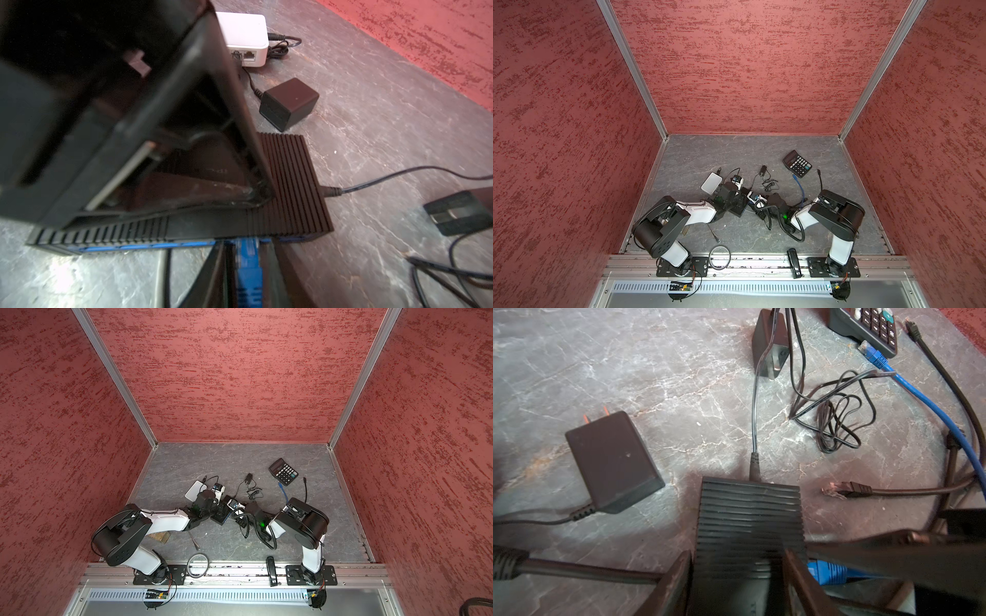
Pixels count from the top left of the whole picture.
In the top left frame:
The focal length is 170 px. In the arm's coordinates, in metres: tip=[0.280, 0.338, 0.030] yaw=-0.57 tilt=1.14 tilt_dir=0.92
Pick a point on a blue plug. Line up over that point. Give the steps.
Blue plug: pixel (249, 266)
Where the gripper would land: (241, 248)
Offset right in the picture ≈ 0.002 m
Offset up in the picture ≈ -0.008 m
Picture right, in the arm's axes = (cos(yaw), sin(yaw)) = (cos(-0.57), sin(-0.57)) = (0.842, -0.540)
Picture up, in the arm's axes = (-sin(yaw), cos(yaw)) = (0.540, 0.842)
Move = offset right × picture right + offset up × picture up = 0.002 × (0.842, -0.540) + (-0.008) × (0.540, 0.842) = (-0.003, -0.008) m
Goal = tip + move = (0.280, 0.338) + (-0.003, -0.008) = (0.277, 0.330) m
Length of the move = √((-0.003)² + (-0.008)²) = 0.009 m
Lined up already (within 0.02 m)? 0.009 < 0.02, so yes
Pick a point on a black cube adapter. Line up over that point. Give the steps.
Black cube adapter: pixel (289, 104)
Where the gripper would land: (241, 248)
Offset right in the picture ≈ 0.043 m
Offset up in the picture ≈ 0.109 m
Picture right, in the arm's axes = (cos(yaw), sin(yaw)) = (cos(-0.57), sin(-0.57)) = (0.842, -0.540)
Picture up, in the arm's axes = (-sin(yaw), cos(yaw)) = (0.540, 0.842)
Move = offset right × picture right + offset up × picture up = 0.043 × (0.842, -0.540) + 0.109 × (0.540, 0.842) = (0.095, 0.069) m
Goal = tip + move = (0.280, 0.338) + (0.095, 0.069) = (0.375, 0.407) m
Length of the move = √(0.095² + 0.069²) = 0.117 m
Lined up already (within 0.02 m)? 0.117 ≥ 0.02, so no
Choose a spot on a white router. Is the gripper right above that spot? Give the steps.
White router: pixel (245, 35)
Where the gripper would land: (241, 248)
Offset right in the picture ≈ 0.002 m
Offset up in the picture ≈ 0.204 m
Picture right, in the arm's axes = (cos(yaw), sin(yaw)) = (cos(-0.57), sin(-0.57)) = (0.842, -0.540)
Picture up, in the arm's axes = (-sin(yaw), cos(yaw)) = (0.540, 0.842)
Move = offset right × picture right + offset up × picture up = 0.002 × (0.842, -0.540) + 0.204 × (0.540, 0.842) = (0.112, 0.171) m
Goal = tip + move = (0.280, 0.338) + (0.112, 0.171) = (0.392, 0.509) m
Length of the move = √(0.112² + 0.171²) = 0.204 m
Lined up (within 0.02 m)? 0.204 ≥ 0.02, so no
